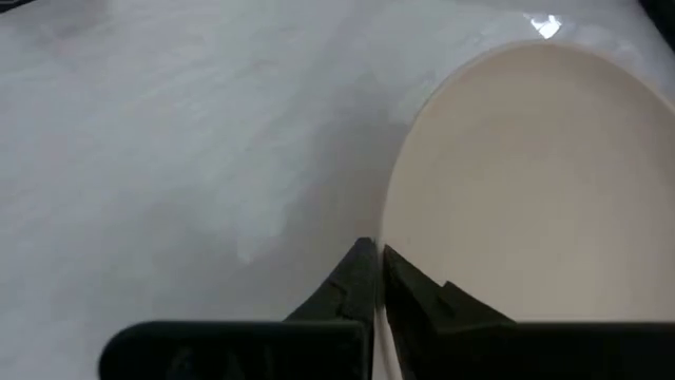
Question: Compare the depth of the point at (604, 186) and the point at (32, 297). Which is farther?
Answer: The point at (604, 186)

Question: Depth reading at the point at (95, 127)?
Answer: ~139 millimeters

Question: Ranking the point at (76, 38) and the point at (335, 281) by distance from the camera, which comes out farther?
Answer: The point at (76, 38)

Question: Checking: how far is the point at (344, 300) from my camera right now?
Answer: ~67 millimeters

